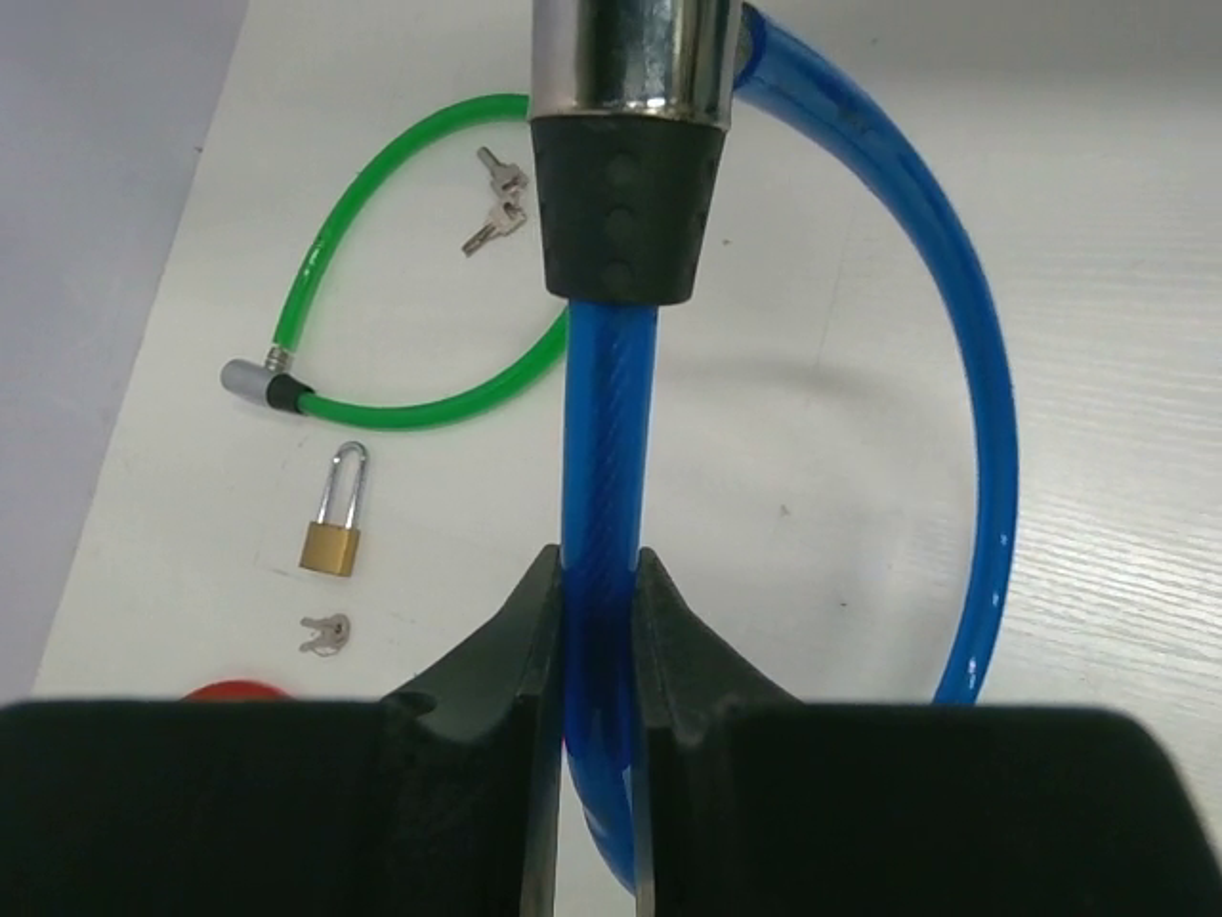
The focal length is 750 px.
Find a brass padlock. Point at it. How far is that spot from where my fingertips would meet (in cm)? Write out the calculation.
Where the fingertips would meet: pixel (596, 561), depth ≈ 14.9 cm
Brass padlock: pixel (329, 553), depth ≈ 39.8 cm
Ahead = object depth − fingertip depth = 39.8 − 14.9 = 24.9 cm
Right of the fingertips ≈ -15.0 cm
Down from the fingertips ≈ 2.7 cm
Distance = √(ahead² + right² + down²) = √(24.9² + (-15.0)² + 2.7²) = 29.2 cm
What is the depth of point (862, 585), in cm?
29.8
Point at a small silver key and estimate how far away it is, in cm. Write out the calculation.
Position in the image: (506, 214)
Edges: (467, 255), (519, 204)
Span in the image = √((519 − 467)² + (255 − 204)²) = 73 px
Physical span ≈ 4.0 cm
Depth = focal length × physical span / span in the image = 750 × 4.0 / 73 = 41.1 cm
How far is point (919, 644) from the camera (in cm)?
28.6
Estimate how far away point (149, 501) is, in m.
0.480
